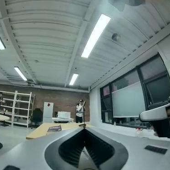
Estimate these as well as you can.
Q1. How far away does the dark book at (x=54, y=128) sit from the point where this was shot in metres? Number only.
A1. 0.76

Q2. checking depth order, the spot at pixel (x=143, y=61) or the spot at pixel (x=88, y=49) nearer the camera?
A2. spot at pixel (x=88, y=49)

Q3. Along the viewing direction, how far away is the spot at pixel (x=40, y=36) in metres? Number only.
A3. 1.52

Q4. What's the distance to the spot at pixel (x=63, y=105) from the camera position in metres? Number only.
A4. 4.34

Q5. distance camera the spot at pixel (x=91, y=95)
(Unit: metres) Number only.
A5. 4.82

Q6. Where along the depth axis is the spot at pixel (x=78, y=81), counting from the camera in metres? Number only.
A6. 4.39

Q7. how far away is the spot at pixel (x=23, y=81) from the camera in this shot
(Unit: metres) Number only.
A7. 3.34

